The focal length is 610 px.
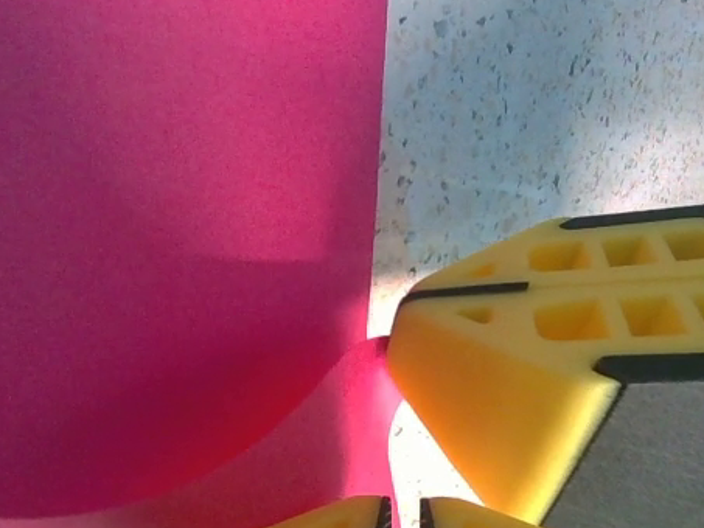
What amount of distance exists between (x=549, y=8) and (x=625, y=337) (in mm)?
103

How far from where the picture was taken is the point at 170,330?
9.5 centimetres

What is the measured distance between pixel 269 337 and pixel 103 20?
5.6cm

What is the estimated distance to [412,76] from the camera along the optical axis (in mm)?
122

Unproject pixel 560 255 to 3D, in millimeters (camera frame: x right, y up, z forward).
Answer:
(39, 2, 112)

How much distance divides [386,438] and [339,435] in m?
0.020

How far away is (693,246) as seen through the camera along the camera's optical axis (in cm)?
10.6

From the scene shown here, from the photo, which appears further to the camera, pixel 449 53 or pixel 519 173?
pixel 519 173

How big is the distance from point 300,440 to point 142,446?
0.115 feet

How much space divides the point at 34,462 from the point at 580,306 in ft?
0.271

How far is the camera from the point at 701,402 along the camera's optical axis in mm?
73

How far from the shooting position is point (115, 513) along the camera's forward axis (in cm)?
9.5

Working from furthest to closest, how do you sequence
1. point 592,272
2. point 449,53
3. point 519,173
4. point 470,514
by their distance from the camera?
point 519,173
point 449,53
point 592,272
point 470,514

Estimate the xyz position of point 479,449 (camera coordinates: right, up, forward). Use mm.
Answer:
(20, -29, 92)

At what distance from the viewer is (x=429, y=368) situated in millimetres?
99

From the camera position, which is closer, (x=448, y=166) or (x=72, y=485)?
(x=72, y=485)

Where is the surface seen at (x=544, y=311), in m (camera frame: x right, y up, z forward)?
(0.030, -0.007, 0.093)

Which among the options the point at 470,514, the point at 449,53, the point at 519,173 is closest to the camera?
the point at 470,514

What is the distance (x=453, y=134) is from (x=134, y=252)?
0.076 meters

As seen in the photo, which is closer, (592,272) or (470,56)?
(592,272)

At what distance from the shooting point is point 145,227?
8.9cm

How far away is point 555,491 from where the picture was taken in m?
0.084

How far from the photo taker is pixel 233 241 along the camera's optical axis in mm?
100
